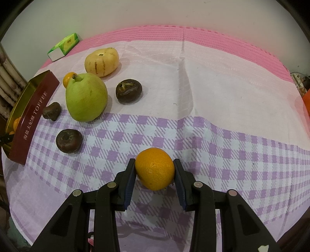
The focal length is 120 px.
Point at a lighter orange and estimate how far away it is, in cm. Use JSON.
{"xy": [154, 168], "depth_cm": 9.7}
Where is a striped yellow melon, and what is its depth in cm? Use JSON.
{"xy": [102, 62], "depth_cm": 16.0}
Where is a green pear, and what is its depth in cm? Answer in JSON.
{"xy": [86, 97], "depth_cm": 11.6}
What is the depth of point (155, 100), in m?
0.164
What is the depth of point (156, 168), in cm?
9.7
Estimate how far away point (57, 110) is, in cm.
16.1
